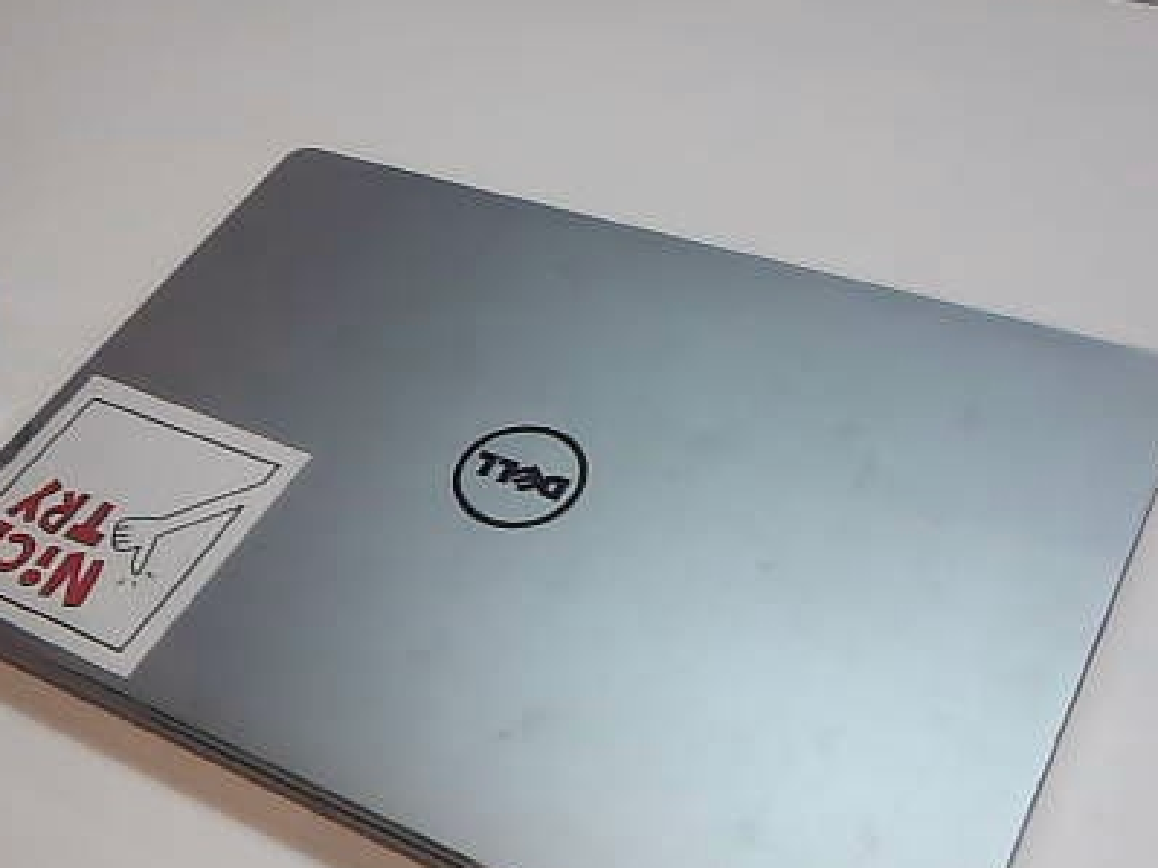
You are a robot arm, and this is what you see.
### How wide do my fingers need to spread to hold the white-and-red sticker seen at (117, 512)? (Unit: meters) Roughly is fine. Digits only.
0.09

